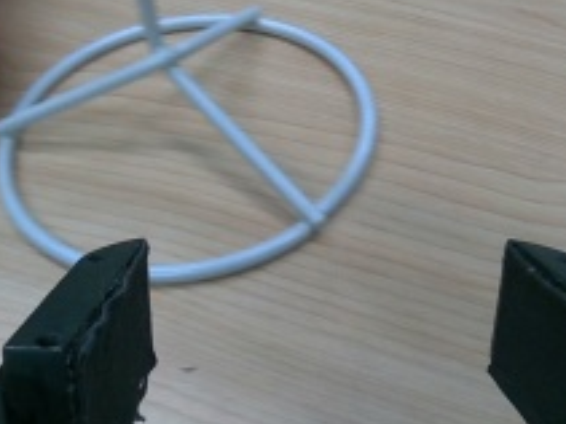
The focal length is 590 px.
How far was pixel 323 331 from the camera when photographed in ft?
0.52

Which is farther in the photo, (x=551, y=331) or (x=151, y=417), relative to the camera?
(x=151, y=417)

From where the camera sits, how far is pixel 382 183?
0.631 ft

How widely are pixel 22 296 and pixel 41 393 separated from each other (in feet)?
0.39

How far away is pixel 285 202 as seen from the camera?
190 mm

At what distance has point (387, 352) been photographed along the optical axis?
0.505 feet

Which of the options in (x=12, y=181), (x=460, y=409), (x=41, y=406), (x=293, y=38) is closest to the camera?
(x=41, y=406)

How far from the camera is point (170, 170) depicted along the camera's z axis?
203 millimetres

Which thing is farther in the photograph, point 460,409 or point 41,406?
point 460,409

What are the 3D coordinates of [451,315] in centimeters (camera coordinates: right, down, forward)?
(4.6, 2.9, 16.0)

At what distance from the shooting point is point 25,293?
172 mm

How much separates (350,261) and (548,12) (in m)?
0.15

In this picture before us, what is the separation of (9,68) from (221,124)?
0.372 ft

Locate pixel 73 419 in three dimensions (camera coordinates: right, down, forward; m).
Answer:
(-0.024, 0.024, 0.066)

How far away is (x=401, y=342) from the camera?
0.511 ft

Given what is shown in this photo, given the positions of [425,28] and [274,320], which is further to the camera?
[425,28]

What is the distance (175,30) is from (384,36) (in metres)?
0.09

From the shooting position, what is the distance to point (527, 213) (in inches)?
7.15

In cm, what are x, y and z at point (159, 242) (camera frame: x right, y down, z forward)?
(-3.9, 1.0, 18.3)

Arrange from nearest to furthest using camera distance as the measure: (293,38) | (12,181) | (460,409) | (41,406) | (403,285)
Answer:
1. (41,406)
2. (460,409)
3. (403,285)
4. (12,181)
5. (293,38)

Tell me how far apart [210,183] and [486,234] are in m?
0.09

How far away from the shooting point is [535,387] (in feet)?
0.29

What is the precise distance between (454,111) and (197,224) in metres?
0.10
